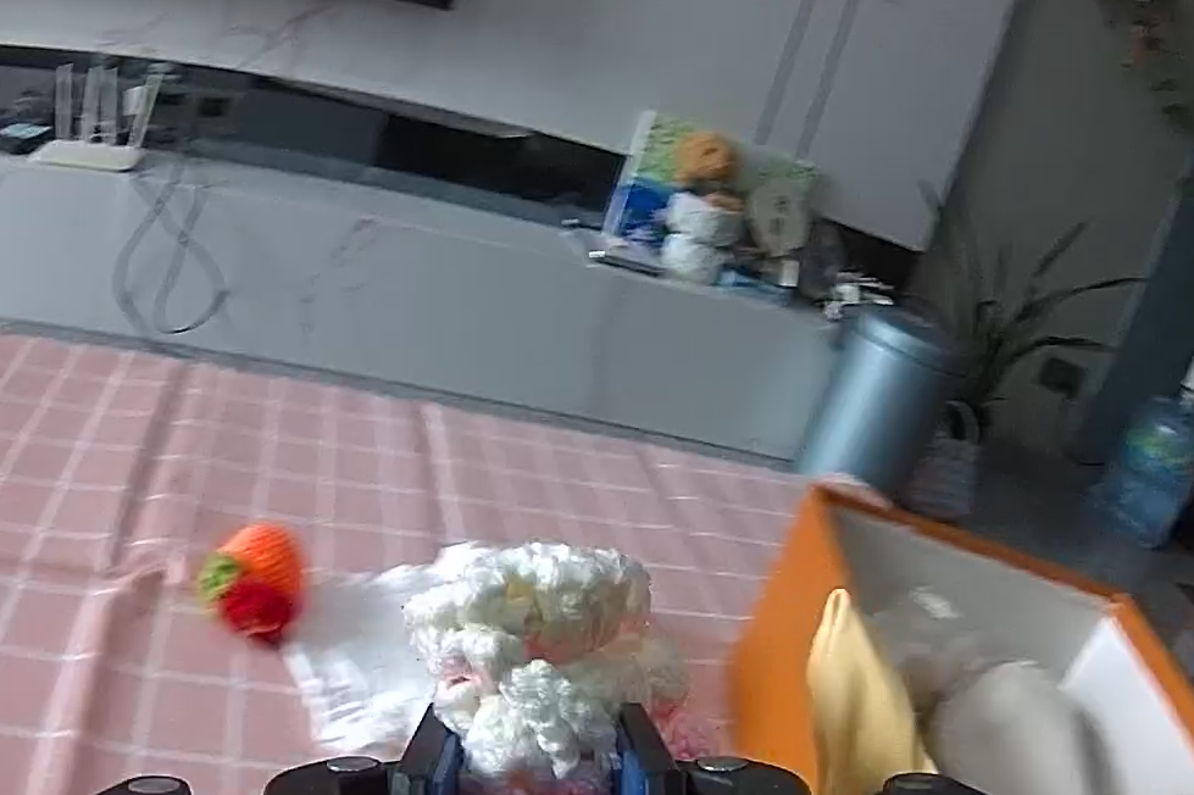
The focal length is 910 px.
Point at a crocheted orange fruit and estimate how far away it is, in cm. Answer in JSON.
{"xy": [253, 579], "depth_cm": 39.6}
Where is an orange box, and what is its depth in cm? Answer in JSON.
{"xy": [1079, 629], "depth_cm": 46.7}
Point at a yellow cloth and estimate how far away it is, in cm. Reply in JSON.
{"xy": [862, 711], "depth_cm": 18.2}
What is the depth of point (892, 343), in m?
1.59
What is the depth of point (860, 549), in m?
0.46
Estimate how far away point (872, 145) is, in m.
1.83
